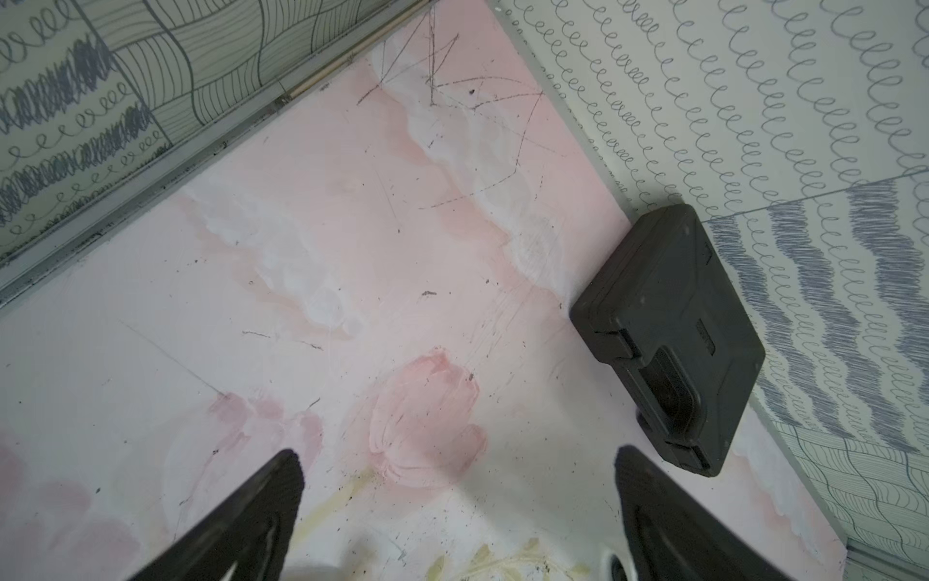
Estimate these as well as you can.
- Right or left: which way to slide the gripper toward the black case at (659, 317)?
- Right.
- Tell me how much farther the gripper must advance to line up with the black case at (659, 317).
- About 0.216m.
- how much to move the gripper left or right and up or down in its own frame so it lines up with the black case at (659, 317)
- 0.203m right / 0.089m down.
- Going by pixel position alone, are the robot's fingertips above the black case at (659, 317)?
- No.
